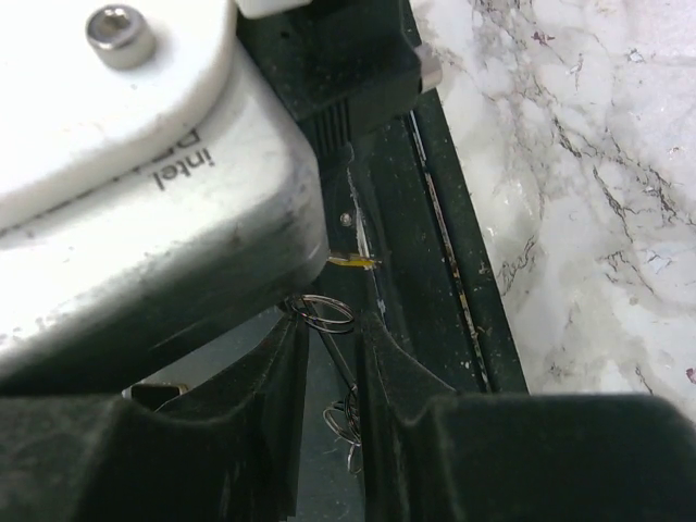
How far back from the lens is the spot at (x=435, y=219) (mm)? 317
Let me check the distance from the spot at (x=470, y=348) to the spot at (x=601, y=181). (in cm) 13
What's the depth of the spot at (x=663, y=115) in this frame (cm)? 22
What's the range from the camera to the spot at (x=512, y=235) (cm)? 27
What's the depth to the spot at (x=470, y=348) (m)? 0.29
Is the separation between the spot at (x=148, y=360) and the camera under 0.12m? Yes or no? yes
